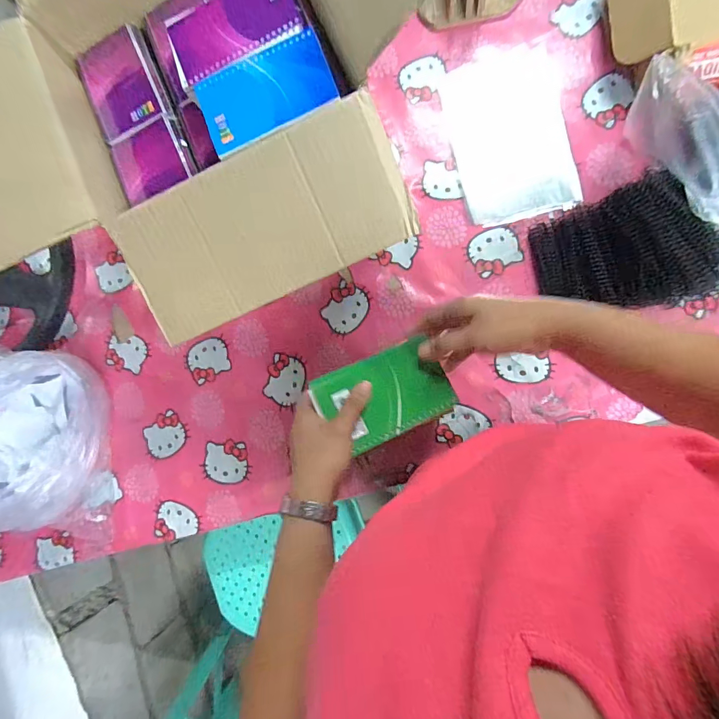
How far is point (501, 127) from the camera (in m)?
0.638
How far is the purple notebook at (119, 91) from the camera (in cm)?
50.1
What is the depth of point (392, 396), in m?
0.404
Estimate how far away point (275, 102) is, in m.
0.385
